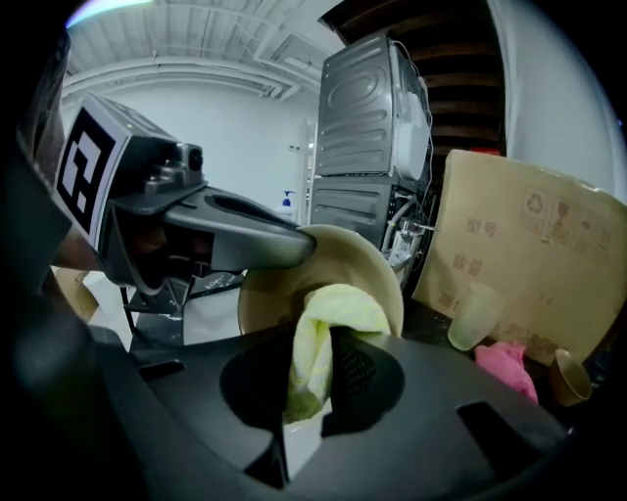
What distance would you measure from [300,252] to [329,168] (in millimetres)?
758

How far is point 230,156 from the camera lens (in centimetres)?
157.4

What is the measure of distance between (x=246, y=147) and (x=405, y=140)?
196.9 centimetres

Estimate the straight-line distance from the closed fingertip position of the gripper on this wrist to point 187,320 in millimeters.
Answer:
245

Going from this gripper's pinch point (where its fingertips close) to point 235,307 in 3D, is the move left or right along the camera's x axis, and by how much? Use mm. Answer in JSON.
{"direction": "left", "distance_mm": 143}

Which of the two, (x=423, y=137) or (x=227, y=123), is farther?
(x=227, y=123)

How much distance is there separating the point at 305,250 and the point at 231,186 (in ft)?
6.920

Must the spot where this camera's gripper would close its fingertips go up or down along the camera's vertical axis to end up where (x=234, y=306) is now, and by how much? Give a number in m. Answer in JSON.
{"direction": "down", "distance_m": 0.060}

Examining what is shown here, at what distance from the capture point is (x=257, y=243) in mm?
84

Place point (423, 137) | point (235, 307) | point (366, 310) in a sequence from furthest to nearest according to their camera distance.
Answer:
point (423, 137), point (235, 307), point (366, 310)

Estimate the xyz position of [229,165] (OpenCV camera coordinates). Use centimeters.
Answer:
(-109.8, -106.3, 161.3)

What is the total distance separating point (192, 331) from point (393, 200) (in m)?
0.713

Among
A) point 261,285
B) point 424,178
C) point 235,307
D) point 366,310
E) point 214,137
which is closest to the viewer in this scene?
point 366,310

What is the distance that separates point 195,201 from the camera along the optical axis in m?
0.078

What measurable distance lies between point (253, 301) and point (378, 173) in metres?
0.633

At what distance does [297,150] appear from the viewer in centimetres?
207.7

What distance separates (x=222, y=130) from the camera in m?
1.390

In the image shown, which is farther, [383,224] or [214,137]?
[214,137]

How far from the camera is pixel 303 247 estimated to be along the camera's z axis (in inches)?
4.21

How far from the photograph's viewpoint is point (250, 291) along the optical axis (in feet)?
0.366

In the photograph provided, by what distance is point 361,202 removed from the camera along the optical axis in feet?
2.047

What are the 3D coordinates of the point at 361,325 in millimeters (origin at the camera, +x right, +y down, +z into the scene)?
(26, 43, 75)

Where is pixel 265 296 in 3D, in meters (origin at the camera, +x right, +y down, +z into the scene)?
(-0.042, 0.042, 0.119)

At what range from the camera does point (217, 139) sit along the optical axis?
1402mm

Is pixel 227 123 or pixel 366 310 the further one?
pixel 227 123

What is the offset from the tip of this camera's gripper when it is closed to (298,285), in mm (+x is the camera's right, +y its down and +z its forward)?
(-8, -19, 25)

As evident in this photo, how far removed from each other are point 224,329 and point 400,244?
33.8 cm
